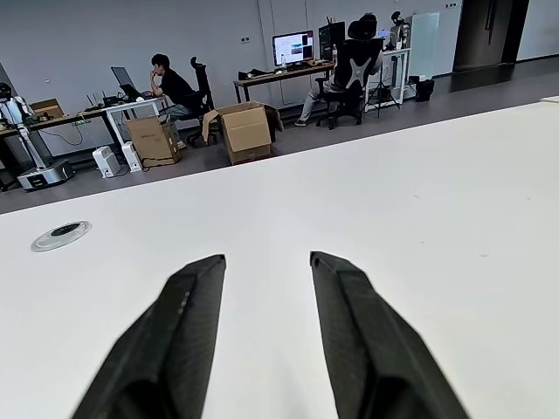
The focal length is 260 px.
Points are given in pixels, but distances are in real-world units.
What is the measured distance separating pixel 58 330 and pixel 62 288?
0.063 m

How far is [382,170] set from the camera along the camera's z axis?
377 millimetres

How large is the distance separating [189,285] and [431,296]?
179 millimetres

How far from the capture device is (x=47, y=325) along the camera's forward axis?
22.3 centimetres

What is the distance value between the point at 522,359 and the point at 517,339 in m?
0.014

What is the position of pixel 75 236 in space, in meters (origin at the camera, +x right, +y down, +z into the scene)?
(-0.267, 0.012, 0.351)

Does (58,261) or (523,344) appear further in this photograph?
(58,261)

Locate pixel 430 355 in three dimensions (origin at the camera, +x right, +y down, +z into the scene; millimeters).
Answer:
(35, 29, 60)

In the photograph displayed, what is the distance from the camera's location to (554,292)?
17.5 cm

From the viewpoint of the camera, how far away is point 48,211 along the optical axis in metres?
0.441

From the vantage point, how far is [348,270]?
7.7cm

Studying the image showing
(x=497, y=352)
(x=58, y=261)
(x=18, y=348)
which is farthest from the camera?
(x=58, y=261)

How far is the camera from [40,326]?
0.223m

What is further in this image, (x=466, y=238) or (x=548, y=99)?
(x=548, y=99)

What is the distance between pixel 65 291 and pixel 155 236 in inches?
3.93

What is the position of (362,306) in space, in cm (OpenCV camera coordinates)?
(2.1, 1.9, 6.5)

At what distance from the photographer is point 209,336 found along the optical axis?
0.076m

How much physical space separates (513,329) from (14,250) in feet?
1.722

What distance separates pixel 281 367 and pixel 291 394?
0.054 feet

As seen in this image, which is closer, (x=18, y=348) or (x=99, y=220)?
(x=18, y=348)

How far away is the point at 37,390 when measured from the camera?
0.172 metres

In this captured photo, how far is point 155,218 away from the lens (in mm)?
361

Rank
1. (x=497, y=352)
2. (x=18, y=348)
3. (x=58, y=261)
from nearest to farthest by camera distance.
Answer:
1. (x=497, y=352)
2. (x=18, y=348)
3. (x=58, y=261)
